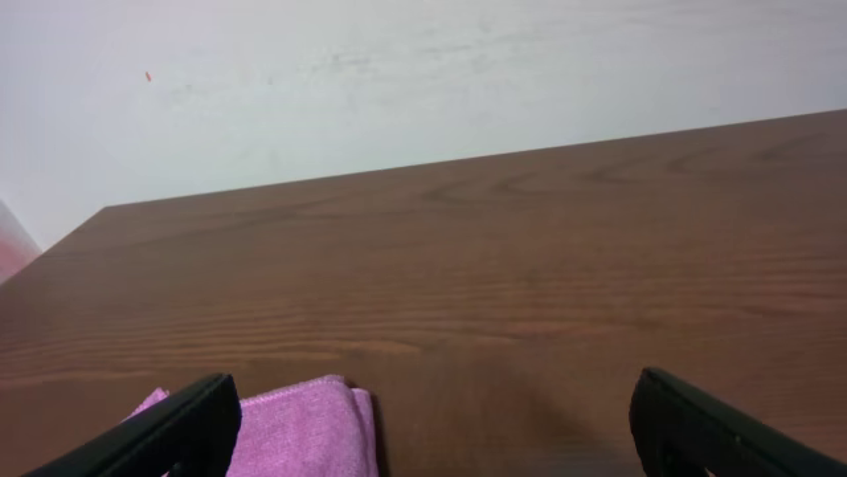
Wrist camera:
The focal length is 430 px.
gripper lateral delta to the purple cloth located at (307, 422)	Left by 2.7 in
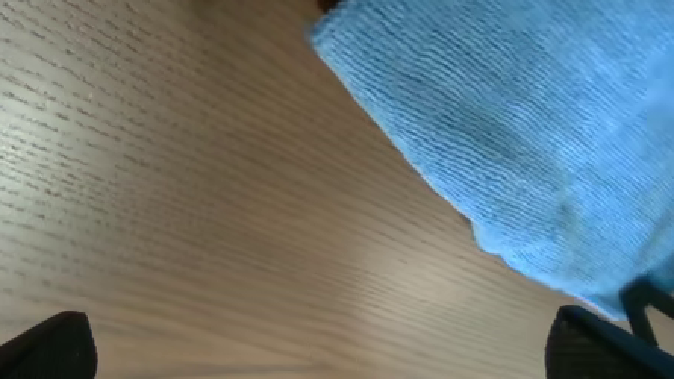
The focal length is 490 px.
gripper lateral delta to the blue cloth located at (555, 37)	Right by 3.3 in
